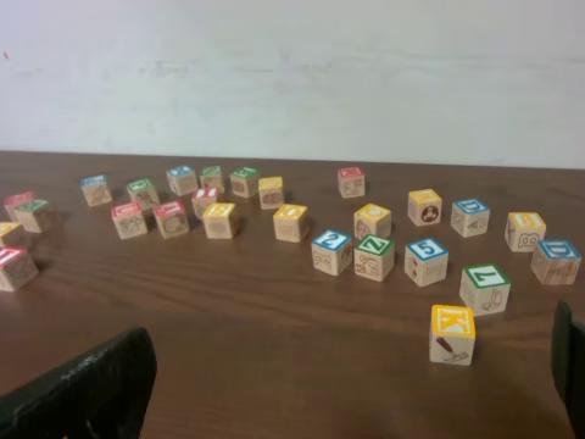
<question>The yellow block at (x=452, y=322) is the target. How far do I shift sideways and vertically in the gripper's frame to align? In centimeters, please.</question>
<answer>right: 7.7 cm; down: 12.0 cm</answer>
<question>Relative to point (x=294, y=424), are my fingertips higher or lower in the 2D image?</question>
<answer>higher</answer>
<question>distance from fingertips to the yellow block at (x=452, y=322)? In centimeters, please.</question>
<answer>21.6 cm</answer>
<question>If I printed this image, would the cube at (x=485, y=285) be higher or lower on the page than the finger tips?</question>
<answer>higher</answer>
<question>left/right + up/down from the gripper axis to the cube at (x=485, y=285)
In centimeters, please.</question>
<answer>right: 11.3 cm; down: 11.4 cm</answer>
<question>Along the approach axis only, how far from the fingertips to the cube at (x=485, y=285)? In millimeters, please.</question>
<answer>200 mm</answer>
